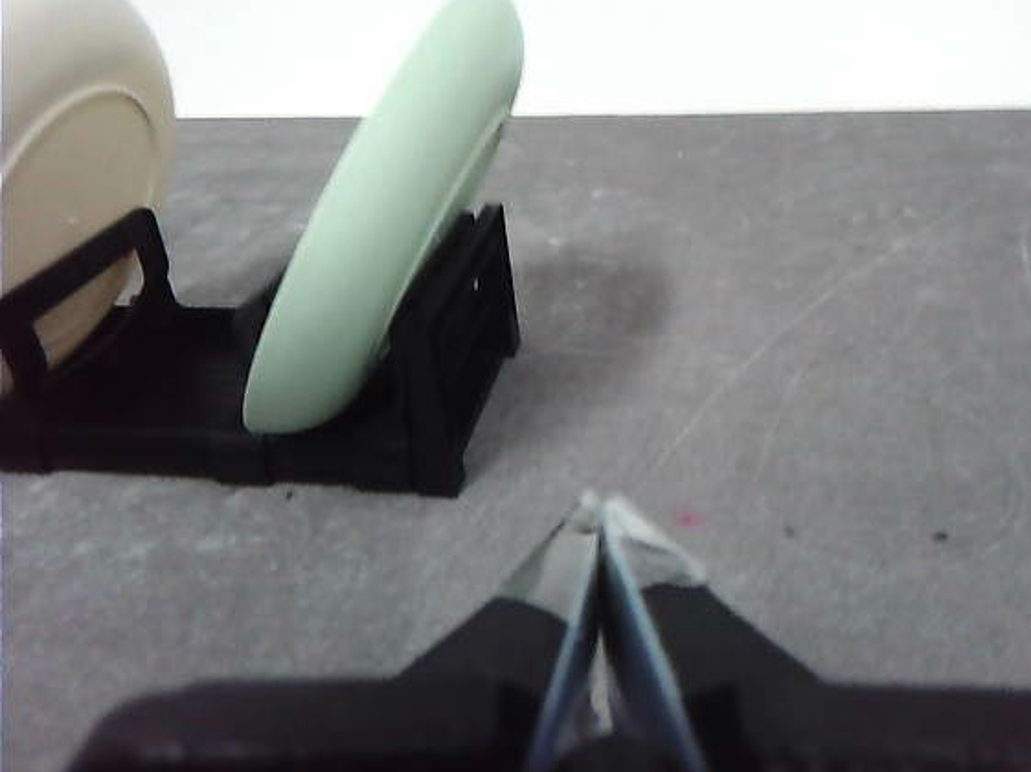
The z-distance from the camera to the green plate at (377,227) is 9.6 in.
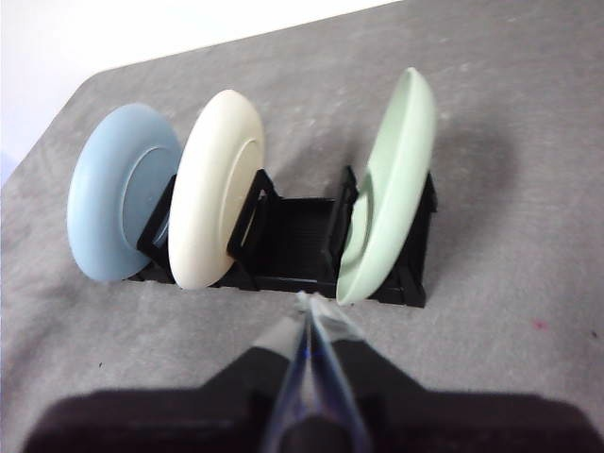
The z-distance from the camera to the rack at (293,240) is 19.1 in.
